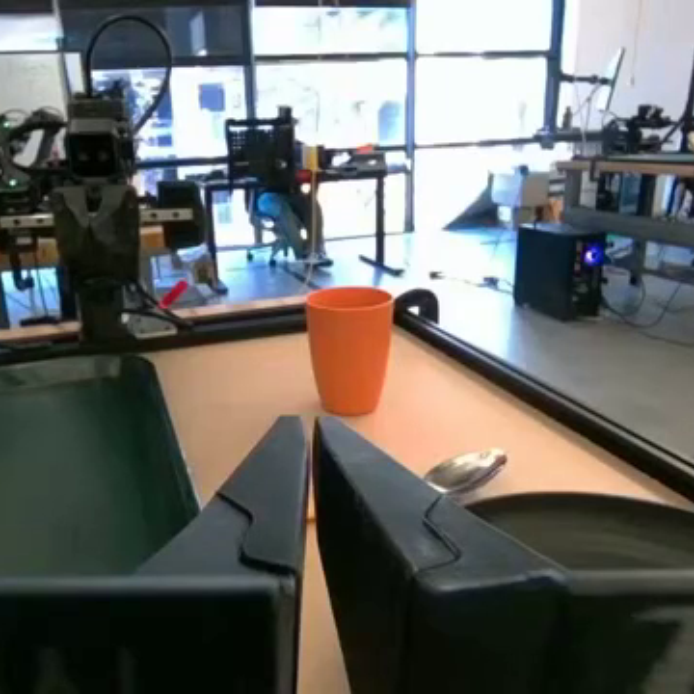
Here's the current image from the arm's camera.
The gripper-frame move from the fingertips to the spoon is thirteen centimetres right, eighteen centimetres down and twenty-nine centimetres forward.
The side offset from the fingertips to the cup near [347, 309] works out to six centimetres right.
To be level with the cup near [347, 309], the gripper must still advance forty-two centimetres.
